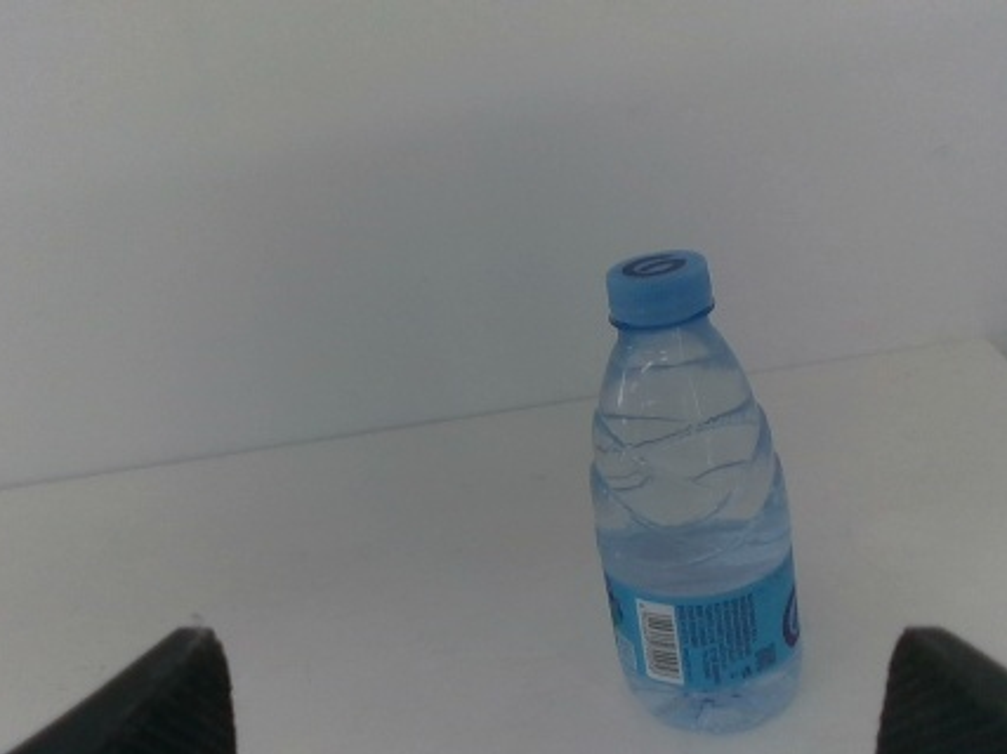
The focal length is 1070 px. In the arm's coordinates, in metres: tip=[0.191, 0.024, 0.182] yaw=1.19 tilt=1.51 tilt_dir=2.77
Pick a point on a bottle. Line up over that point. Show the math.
Bottle: pixel (694, 500)
Spot straight below the gripper: below the picture
Error right in the picture ≈ 0.040 m
Error up in the picture ≈ 0.199 m
Picture right, in the arm's axes = (cos(yaw), sin(yaw)) = (cos(1.19), sin(1.19)) = (0.372, 0.928)
Picture up, in the arm's axes = (-sin(yaw), cos(yaw)) = (-0.928, 0.372)
Move = error right × picture right + error up × picture up = 0.040 × (0.372, 0.928) + 0.199 × (-0.928, 0.372) = (-0.170, 0.111) m
New position = tip + move = (0.191, 0.024) + (-0.170, 0.111) = (0.021, 0.135) m
Length of the move = √((-0.170)² + 0.111²) = 0.203 m
Already lined up (within 0.02 m)? 0.203 ≥ 0.02, so no
